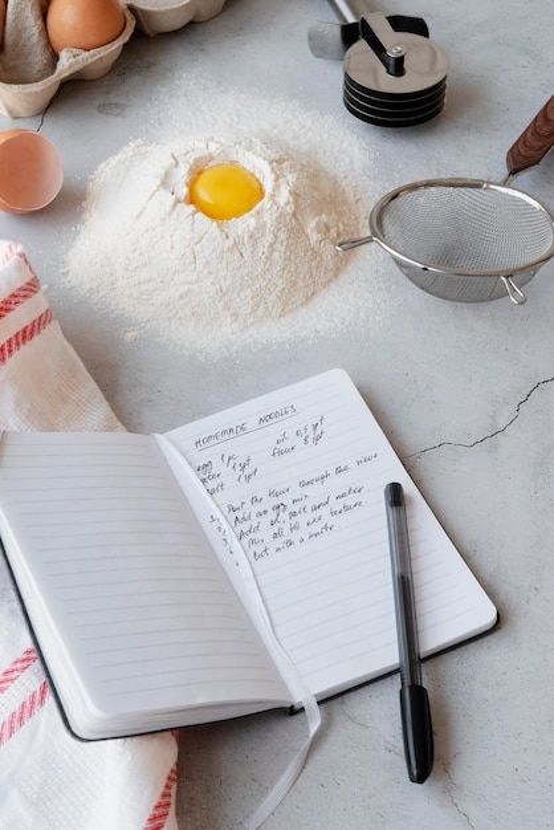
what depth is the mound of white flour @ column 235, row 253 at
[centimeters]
About 71.5 centimeters
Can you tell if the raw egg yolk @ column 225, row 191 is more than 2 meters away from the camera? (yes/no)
No
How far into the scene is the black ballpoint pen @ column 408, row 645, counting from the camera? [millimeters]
About 587 millimeters
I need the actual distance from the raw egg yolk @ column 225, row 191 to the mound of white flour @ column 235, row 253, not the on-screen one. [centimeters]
About 3.8 centimeters
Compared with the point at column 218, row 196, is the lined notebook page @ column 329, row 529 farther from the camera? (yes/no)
No
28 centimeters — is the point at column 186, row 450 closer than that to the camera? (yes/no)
No
